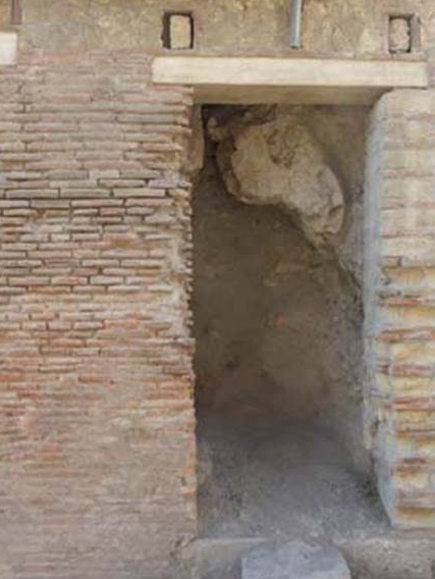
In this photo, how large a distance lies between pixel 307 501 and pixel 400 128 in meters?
2.65

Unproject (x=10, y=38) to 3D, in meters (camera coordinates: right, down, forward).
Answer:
(-1.37, -1.66, 5.73)

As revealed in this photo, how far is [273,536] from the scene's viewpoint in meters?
5.82

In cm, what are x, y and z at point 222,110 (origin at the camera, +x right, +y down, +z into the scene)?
(4, -145, 705)

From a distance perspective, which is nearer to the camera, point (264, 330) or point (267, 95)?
point (267, 95)

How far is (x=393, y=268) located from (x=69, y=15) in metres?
2.75

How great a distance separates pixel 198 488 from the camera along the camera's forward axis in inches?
243

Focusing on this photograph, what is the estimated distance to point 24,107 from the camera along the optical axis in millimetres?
5693

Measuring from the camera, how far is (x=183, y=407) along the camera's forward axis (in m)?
5.73

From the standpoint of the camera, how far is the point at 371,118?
6264 mm

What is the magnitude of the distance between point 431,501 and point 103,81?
350cm

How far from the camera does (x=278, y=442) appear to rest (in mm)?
7070

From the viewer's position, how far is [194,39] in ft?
19.1

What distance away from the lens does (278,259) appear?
7.64 metres

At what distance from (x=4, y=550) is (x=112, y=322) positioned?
5.18ft

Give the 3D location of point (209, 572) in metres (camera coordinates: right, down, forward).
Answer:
(-0.05, 1.80, 5.68)

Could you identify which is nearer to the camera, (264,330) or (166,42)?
(166,42)

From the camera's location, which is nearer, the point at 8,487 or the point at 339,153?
the point at 8,487

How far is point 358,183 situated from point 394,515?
238 centimetres

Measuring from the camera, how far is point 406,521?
19.2 ft

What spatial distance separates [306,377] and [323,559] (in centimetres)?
219
